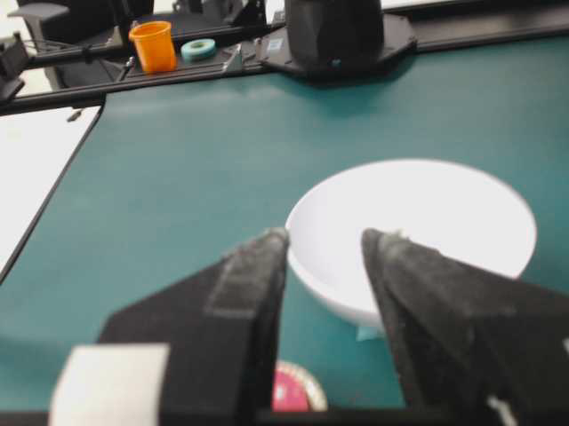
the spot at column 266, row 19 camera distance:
0.871 metres
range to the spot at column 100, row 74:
0.958 metres
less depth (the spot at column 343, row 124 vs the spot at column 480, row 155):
The spot at column 480, row 155
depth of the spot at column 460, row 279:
0.103 metres
